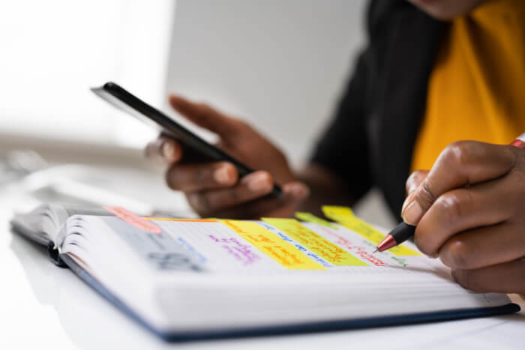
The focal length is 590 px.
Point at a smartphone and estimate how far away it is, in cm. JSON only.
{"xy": [172, 130], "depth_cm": 37.8}
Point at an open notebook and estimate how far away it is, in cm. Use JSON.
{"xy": [251, 272], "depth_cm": 25.8}
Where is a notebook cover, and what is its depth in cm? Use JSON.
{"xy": [289, 329], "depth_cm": 25.4}
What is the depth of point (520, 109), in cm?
49.9
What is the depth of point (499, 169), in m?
0.296
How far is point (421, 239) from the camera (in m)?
0.305
